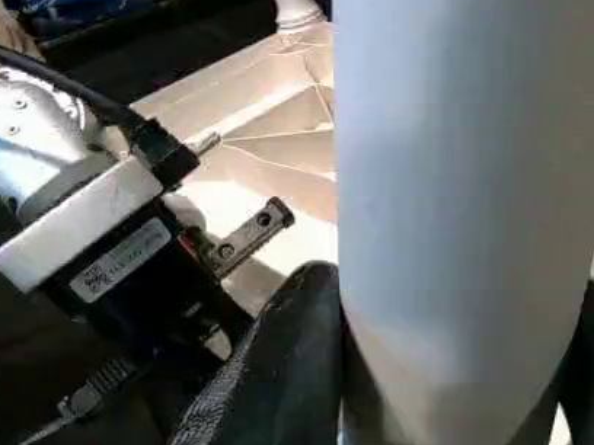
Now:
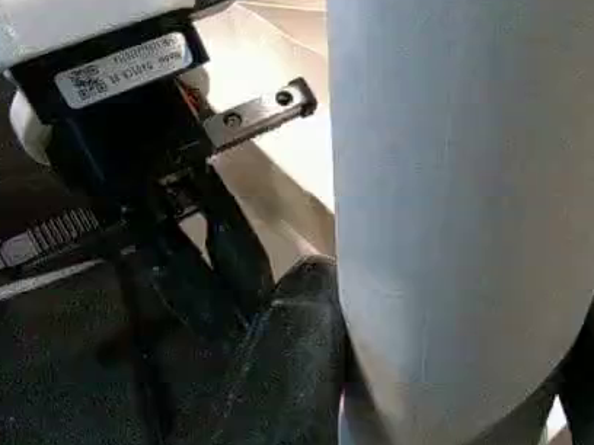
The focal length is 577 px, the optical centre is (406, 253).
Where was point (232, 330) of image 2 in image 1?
hidden
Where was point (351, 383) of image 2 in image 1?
on the gripper
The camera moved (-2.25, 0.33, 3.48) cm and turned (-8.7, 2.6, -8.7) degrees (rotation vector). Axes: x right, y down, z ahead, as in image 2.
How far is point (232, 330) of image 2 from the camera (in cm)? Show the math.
Match in image 1: hidden, so can't triangulate
Depth by eye: about 22.6 cm
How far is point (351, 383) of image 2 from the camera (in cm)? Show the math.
Match in image 1: it moves with the camera, so can't triangulate
Depth by eye: about 7.5 cm
